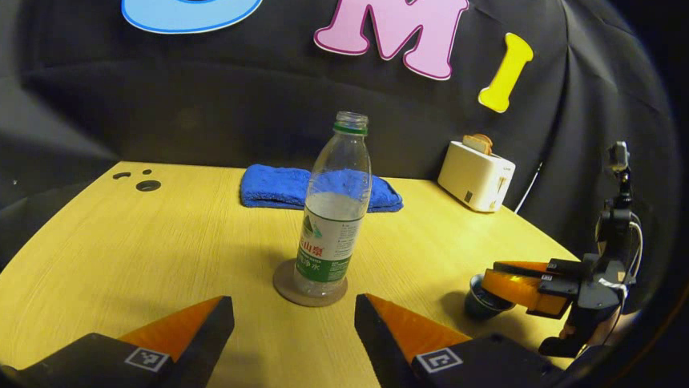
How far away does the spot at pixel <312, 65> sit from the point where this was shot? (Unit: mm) About 439 millimeters.
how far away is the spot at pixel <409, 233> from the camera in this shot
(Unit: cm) About 47.1 centimeters.
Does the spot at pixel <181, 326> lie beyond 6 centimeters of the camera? Yes.
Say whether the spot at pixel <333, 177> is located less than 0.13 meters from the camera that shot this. No.
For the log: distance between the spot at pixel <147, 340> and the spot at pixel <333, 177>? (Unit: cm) About 18.8 centimeters.
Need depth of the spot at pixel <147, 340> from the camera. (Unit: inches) About 2.7 inches.
